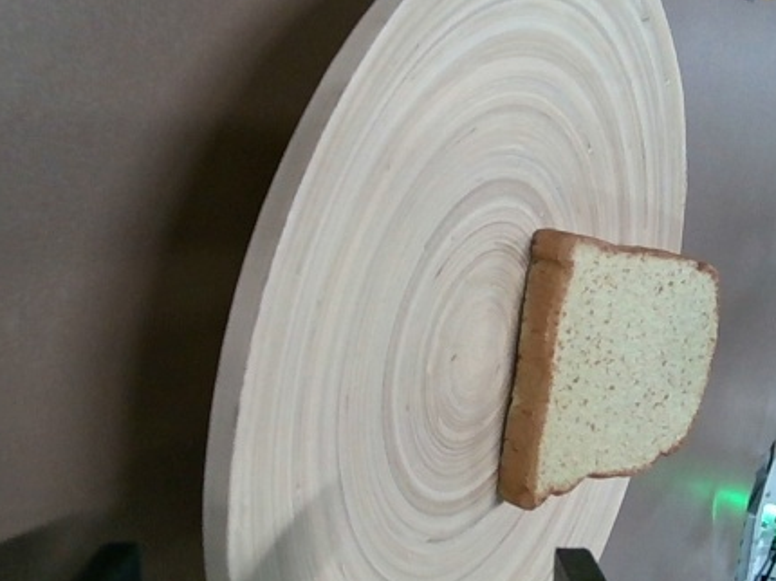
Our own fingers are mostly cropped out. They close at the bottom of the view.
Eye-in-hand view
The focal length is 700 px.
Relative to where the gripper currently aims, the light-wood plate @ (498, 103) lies 4.5 centimetres to the right and 12.0 centimetres up.
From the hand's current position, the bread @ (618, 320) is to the right.
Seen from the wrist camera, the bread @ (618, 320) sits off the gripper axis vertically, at 3.9 centimetres up.
